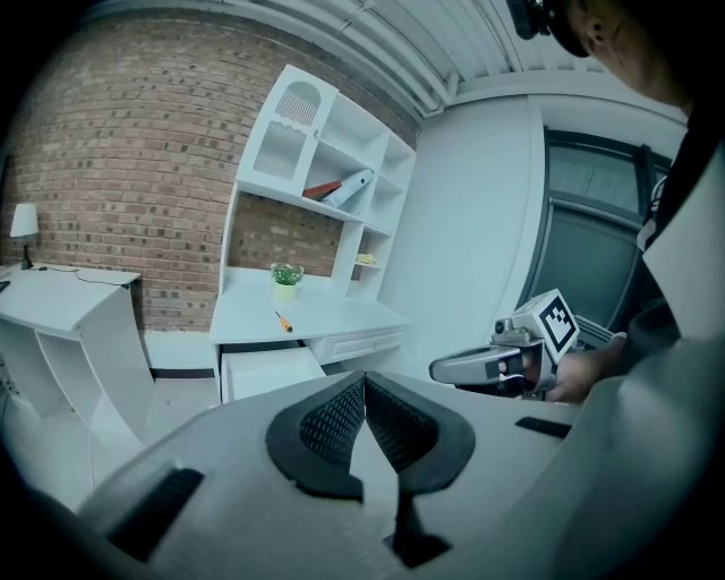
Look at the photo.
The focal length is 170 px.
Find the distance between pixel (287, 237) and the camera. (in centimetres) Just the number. 104.9
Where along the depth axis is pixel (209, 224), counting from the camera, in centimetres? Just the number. 74.3
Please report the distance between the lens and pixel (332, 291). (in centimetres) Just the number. 120.5
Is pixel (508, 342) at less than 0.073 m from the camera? no
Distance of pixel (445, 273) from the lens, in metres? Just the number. 1.148
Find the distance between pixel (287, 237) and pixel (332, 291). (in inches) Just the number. 19.0
